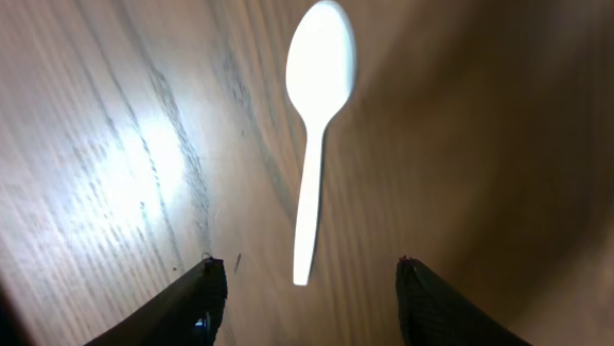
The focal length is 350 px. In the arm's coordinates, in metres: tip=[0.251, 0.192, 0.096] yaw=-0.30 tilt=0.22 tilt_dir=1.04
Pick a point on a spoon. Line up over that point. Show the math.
Spoon: at (321, 53)
Where the gripper would land: (296, 168)
Offset right in the image ~ 0.012 m
Offset up in the image ~ 0.065 m
Image right, in the arm's axes = (cos(yaw), sin(yaw)) = (cos(-0.30), sin(-0.30)) = (0.955, -0.296)
Image up, in the arm's axes = (-sin(yaw), cos(yaw)) = (0.296, 0.955)
Move = offset right * image right + offset up * image up = 0.012 * (0.955, -0.296) + 0.065 * (0.296, 0.955) = (0.031, 0.059) m
New position = tip + move = (0.251, 0.192) + (0.031, 0.059) = (0.282, 0.251) m
Distance to move = sqrt(0.031**2 + 0.059**2) = 0.067 m
Lined up already (within 0.02 m)? 0.067 >= 0.02, so no
